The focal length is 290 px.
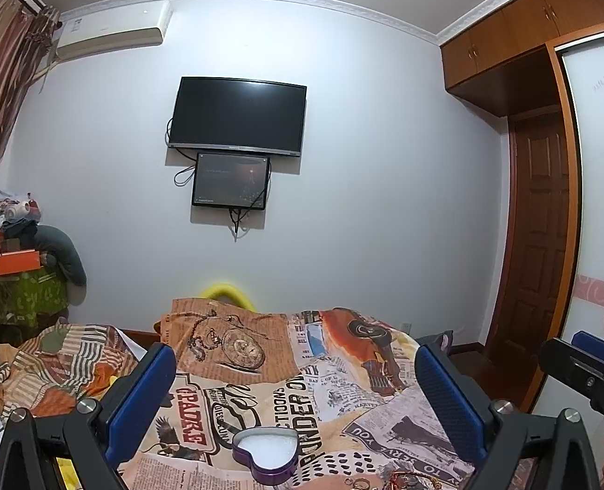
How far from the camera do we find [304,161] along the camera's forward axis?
160.8cm

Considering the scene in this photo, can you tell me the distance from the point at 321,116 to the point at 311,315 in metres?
1.186

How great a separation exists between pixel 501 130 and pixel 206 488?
9.258 feet

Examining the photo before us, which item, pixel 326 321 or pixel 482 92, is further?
pixel 482 92

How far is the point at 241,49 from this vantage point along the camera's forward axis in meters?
1.459

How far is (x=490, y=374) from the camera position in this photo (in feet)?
5.432

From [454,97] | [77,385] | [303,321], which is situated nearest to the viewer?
[77,385]

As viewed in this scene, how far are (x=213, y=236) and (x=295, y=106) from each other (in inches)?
34.29

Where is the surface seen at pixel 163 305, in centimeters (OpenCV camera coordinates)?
(-81.4, 34.4, 151.0)

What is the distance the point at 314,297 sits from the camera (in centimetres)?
170.0

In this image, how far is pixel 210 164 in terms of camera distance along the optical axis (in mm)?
1431

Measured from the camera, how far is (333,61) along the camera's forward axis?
158.3cm

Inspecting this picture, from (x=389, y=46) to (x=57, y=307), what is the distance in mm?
2783

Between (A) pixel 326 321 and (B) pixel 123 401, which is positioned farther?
(A) pixel 326 321

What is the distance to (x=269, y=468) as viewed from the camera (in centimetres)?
28.9

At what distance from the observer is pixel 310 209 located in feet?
5.386

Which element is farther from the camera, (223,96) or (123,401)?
(223,96)

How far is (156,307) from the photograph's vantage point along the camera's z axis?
1502 millimetres

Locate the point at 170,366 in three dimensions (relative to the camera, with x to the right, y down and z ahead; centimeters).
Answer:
(-5.4, 4.9, 10.2)

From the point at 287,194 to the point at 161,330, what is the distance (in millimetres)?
1094

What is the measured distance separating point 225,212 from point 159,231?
398 millimetres

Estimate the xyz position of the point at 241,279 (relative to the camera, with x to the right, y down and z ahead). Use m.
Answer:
(-0.343, 0.195, 1.599)

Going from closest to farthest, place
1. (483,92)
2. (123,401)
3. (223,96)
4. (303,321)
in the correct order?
1. (123,401)
2. (303,321)
3. (223,96)
4. (483,92)
